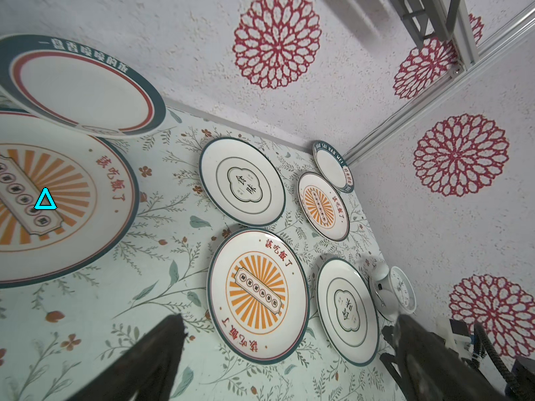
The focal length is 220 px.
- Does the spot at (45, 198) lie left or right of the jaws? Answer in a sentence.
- Measured against the claw, the spot at (45, 198) lies left.
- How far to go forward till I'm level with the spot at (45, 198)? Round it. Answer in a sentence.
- To be level with the spot at (45, 198), the gripper must still advance 0.15 metres.
